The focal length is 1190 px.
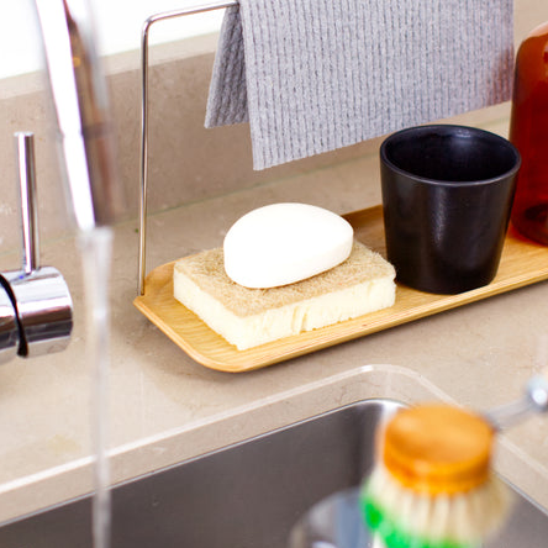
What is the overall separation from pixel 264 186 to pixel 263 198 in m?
0.02

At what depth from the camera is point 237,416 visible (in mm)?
814

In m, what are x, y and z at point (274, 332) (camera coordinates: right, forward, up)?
(0.00, 0.85, -0.04)

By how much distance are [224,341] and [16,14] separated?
1.05 feet

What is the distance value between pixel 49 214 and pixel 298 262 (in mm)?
261

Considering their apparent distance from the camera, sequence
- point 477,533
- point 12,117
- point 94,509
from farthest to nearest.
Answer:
point 12,117 → point 94,509 → point 477,533

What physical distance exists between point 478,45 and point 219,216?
271 mm

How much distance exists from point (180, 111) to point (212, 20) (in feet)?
0.32

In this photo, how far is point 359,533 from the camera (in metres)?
0.67

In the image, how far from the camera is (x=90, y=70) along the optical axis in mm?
464

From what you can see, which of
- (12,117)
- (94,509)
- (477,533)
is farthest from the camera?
(12,117)

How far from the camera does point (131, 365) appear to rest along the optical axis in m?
0.86

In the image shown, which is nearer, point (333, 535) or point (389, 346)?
point (333, 535)

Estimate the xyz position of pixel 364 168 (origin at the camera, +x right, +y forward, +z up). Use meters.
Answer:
(0.09, 1.15, 0.10)

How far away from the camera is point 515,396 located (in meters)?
0.83

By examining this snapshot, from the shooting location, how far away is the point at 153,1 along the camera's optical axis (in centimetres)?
101

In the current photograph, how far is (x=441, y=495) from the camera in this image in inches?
21.7

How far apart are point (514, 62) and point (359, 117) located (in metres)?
0.17

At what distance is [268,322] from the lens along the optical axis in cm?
84

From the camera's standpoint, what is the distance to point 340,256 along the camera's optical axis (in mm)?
880

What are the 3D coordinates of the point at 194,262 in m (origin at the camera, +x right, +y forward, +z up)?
(-0.06, 0.90, 0.01)
